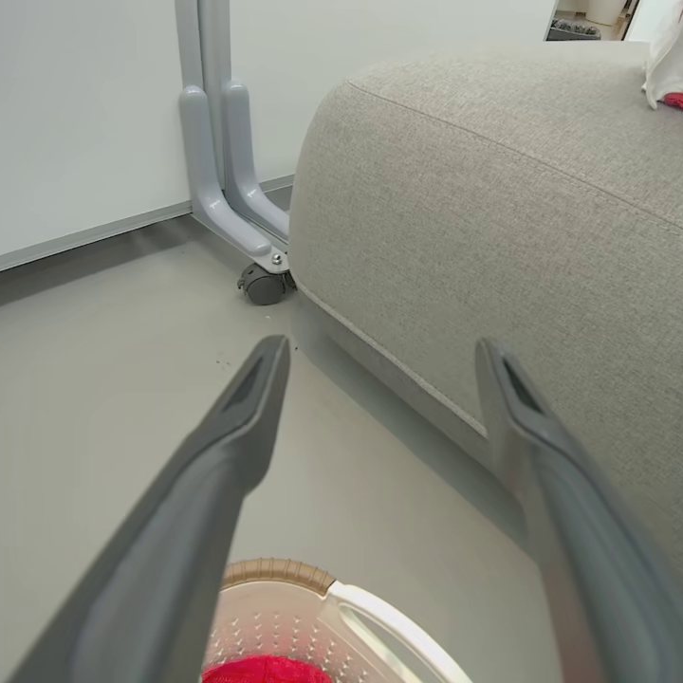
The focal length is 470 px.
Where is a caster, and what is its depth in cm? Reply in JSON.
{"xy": [261, 282], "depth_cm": 62.8}
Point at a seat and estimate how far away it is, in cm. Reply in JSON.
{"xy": [614, 284], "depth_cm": 28.2}
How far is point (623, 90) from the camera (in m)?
0.367
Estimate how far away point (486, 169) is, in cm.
32.7
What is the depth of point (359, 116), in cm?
39.0
